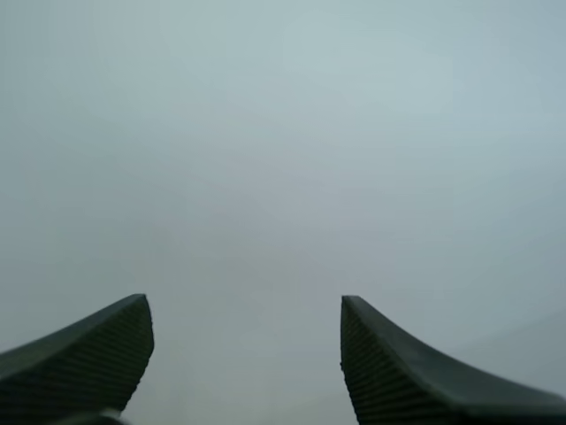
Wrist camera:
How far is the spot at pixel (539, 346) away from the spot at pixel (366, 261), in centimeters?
The distance is about 17.2 centimeters.
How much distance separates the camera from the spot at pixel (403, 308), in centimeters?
Close to 29.4 centimeters.
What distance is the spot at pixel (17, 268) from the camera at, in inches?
I'd say 11.2 inches.
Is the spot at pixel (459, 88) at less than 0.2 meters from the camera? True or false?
false
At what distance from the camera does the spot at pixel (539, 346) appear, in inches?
Its depth is about 11.7 inches.
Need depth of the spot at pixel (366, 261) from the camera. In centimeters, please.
Depth: 28.8 centimeters.
